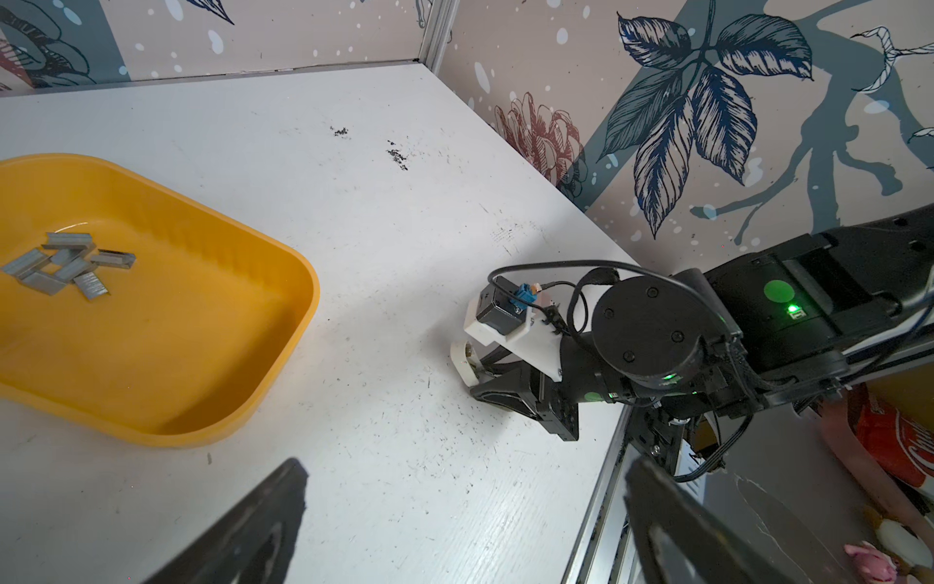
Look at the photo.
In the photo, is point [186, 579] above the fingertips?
No.
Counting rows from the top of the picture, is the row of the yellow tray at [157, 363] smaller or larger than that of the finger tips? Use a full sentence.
The row number is smaller for the yellow tray at [157, 363].
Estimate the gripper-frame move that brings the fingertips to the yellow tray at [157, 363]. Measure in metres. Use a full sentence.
Go 0.247 m to the left, 0.085 m down and 0.153 m forward.
